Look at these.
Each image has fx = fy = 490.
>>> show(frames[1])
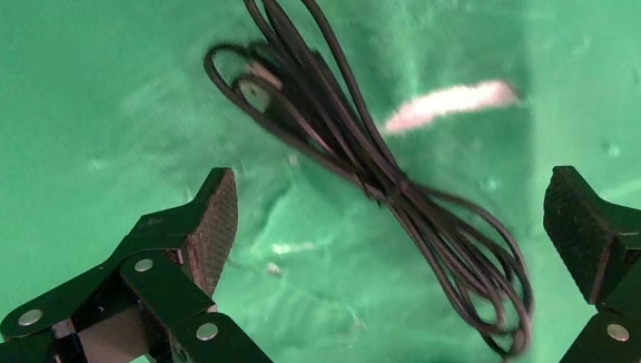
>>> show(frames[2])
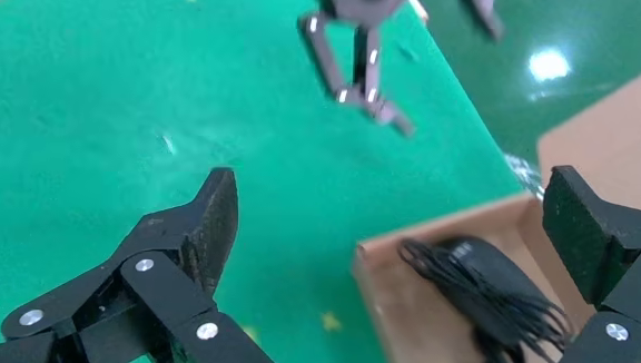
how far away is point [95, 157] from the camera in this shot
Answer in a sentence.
Its depth is about 49.7 centimeters.
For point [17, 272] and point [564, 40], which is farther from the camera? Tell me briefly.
Point [564, 40], I'd say.
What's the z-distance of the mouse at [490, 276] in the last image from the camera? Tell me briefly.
Maybe 42.8 centimeters.
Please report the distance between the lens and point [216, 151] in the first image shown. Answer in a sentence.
That's 17.1 centimeters.
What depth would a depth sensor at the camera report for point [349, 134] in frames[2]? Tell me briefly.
Roughly 55.1 centimeters.
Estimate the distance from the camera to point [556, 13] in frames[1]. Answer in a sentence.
It's 16.6 centimeters away.
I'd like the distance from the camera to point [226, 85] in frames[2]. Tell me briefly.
Somewhere near 57.8 centimeters.
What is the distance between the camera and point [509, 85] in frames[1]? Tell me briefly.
Depth: 17.2 centimeters.
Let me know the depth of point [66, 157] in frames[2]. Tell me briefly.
49.4 centimeters or so.
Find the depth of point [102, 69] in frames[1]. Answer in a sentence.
Its depth is about 16.0 centimeters.
